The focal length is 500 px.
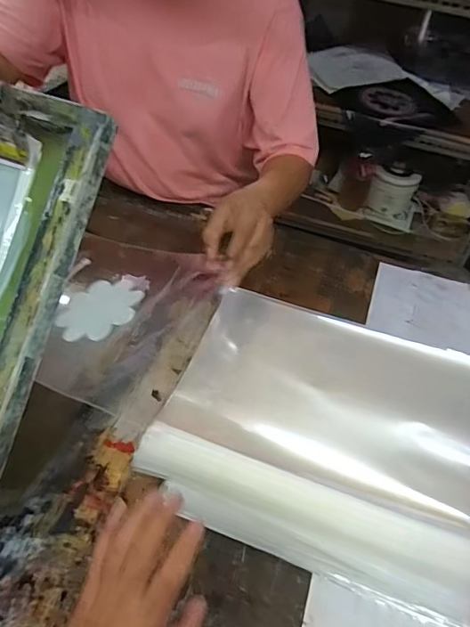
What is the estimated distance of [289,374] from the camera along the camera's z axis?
65.1cm

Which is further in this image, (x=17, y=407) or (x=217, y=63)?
(x=217, y=63)

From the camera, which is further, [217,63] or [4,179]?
[217,63]

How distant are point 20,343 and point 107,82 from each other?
61.4 centimetres

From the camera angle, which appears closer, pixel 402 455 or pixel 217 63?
pixel 402 455

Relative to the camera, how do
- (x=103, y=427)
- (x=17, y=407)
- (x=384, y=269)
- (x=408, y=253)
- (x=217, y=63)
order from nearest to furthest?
(x=17, y=407)
(x=103, y=427)
(x=217, y=63)
(x=384, y=269)
(x=408, y=253)

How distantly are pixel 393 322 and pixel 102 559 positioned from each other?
584 millimetres

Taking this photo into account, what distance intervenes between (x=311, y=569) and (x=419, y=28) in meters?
1.822

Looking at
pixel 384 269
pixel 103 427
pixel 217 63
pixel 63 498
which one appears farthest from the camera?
pixel 384 269

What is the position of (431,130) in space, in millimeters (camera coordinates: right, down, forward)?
(572, -533, 1465)

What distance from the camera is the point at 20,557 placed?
1.733ft

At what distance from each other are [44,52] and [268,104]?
0.386 m

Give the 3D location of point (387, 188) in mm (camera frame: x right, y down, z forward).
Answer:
(520, -426, 1713)

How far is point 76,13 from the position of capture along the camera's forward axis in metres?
0.854

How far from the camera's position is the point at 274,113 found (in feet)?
2.782

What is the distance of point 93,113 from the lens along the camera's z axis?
516 millimetres

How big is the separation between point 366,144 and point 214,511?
1.498 meters

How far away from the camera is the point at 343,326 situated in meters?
0.661

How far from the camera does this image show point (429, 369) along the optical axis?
60.8cm

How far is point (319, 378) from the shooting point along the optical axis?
64.6cm

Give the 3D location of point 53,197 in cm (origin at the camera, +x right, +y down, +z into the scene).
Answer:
(-18.3, -11.7, 50.7)

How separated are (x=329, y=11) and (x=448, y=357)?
1607 millimetres

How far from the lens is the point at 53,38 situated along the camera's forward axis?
0.850m
